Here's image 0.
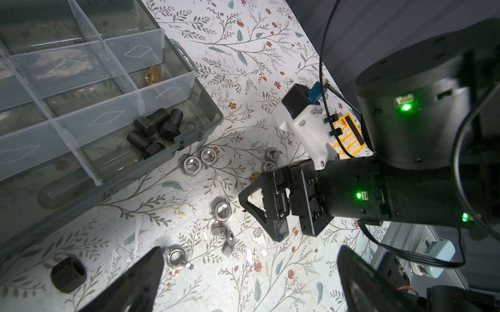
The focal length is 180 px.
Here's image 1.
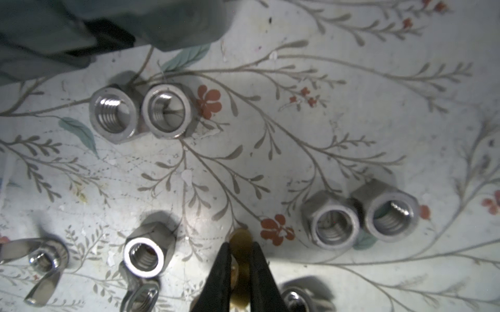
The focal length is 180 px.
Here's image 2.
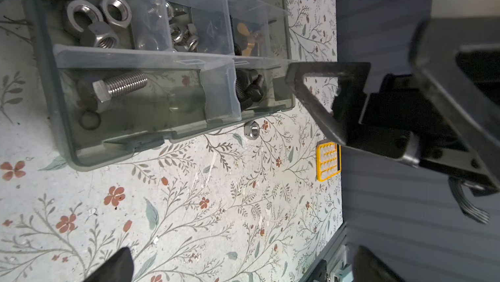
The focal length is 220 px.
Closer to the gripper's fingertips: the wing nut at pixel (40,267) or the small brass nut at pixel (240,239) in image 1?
the small brass nut
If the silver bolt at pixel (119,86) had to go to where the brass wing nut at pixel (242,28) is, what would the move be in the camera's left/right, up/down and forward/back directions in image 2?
right: 99 millimetres; up: 101 millimetres; forward: 132 millimetres
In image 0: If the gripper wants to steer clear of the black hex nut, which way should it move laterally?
right
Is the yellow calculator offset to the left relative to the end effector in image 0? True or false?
false
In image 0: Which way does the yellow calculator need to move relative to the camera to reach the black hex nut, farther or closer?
closer
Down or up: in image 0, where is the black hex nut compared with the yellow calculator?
down
